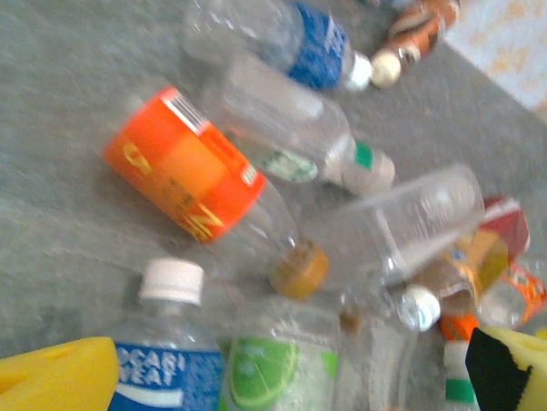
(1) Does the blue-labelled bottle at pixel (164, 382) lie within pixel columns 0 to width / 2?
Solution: yes
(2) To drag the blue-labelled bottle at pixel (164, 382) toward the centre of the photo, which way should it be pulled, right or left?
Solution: right
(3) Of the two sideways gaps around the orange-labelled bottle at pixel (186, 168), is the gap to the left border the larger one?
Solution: no
